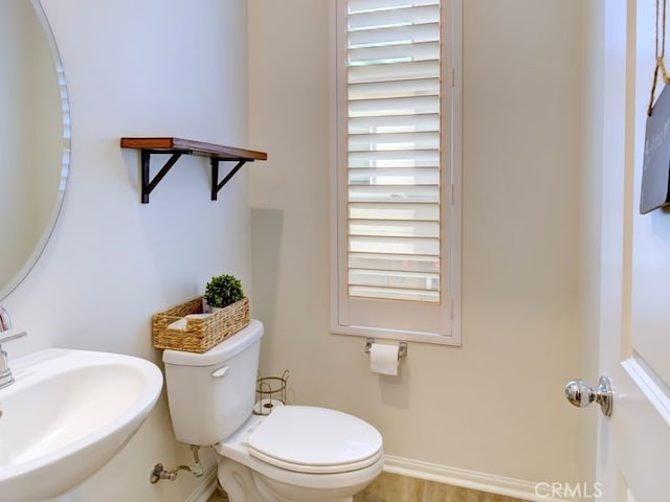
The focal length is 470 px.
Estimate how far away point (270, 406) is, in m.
2.037
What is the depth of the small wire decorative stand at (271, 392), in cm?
232.8
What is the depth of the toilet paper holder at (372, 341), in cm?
210.2
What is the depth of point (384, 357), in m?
2.051
